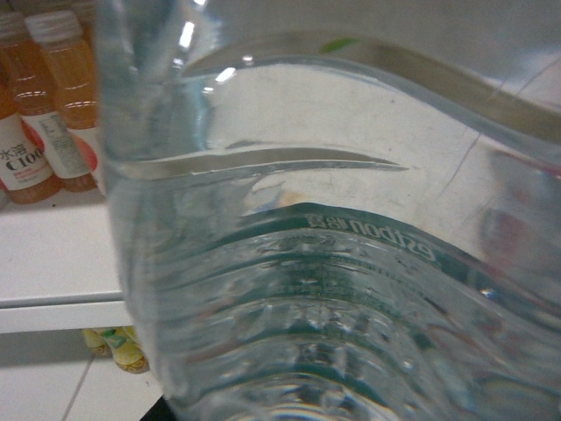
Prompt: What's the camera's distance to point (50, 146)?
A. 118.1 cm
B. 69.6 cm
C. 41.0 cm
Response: C

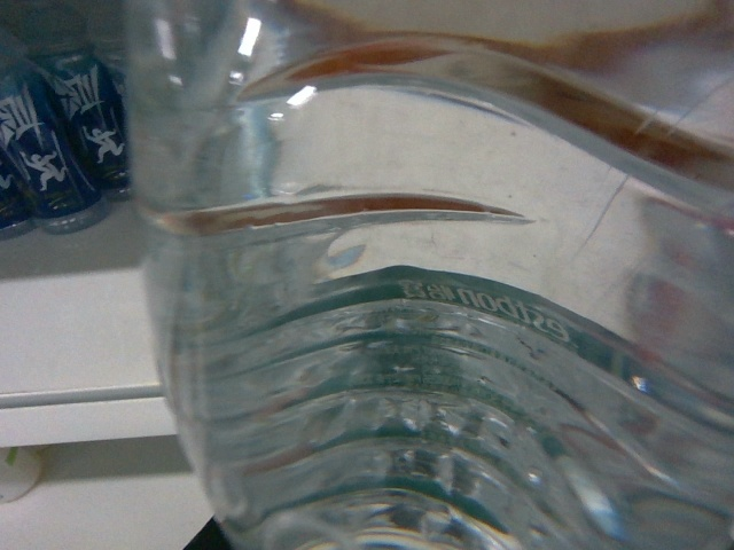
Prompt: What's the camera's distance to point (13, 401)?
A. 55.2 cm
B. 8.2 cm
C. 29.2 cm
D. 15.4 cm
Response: C

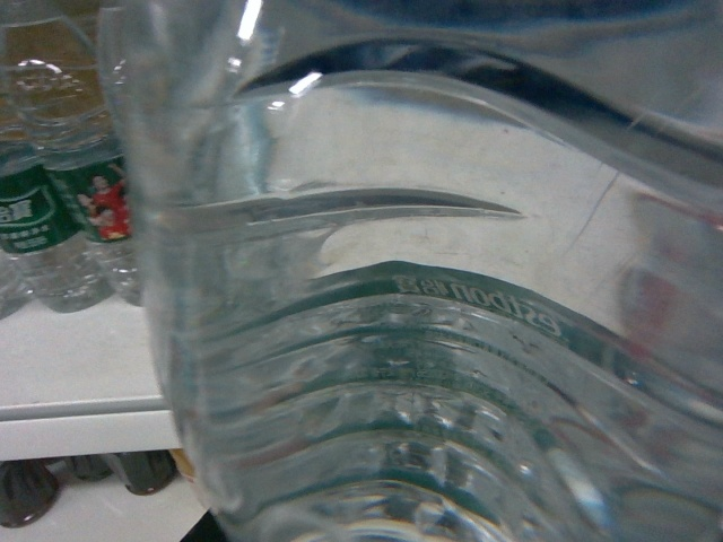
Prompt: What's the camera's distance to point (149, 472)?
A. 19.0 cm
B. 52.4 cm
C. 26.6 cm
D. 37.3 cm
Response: B

